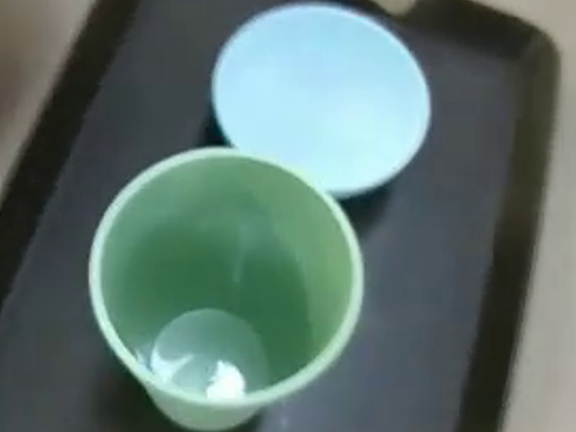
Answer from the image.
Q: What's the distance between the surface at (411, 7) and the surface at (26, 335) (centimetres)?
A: Just about 31.5 centimetres.
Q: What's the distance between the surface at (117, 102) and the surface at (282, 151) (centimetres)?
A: Just about 11.5 centimetres.
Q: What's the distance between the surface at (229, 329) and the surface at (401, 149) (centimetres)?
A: Just about 12.7 centimetres.
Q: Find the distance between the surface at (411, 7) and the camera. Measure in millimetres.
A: About 489 millimetres.
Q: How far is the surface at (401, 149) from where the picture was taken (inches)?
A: The depth is 15.4 inches.
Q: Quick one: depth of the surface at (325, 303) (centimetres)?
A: Depth: 28.1 centimetres.
